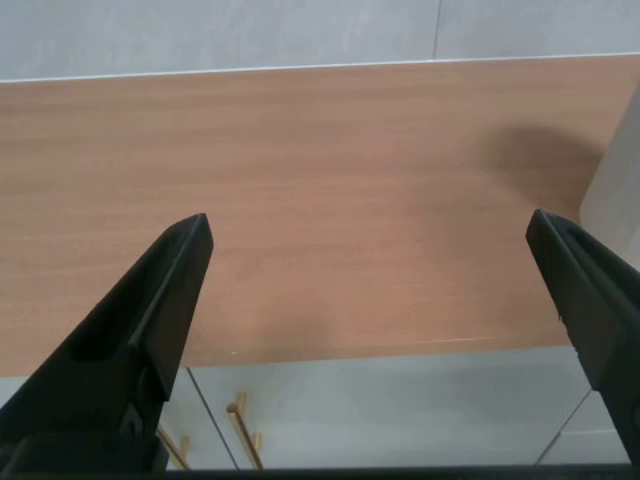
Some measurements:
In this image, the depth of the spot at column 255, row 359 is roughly 14 in.
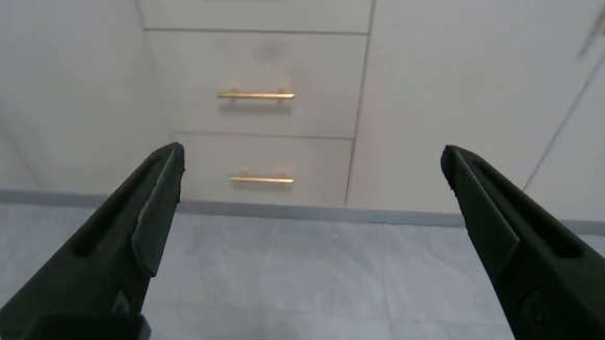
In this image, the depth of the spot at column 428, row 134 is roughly 31 in.
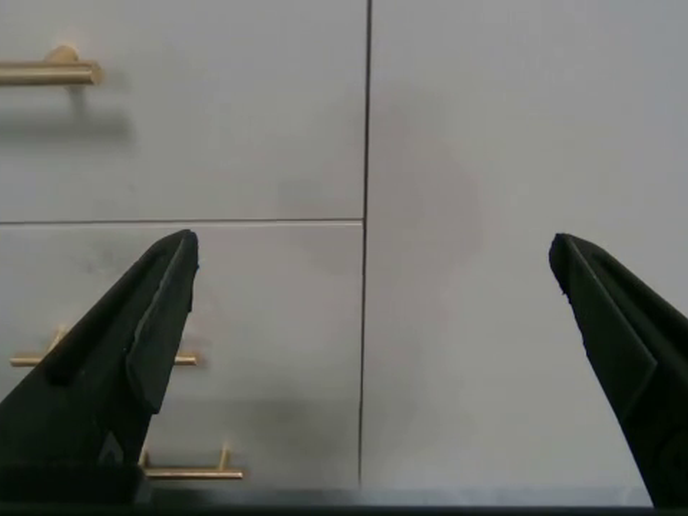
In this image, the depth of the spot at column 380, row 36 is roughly 9 in.
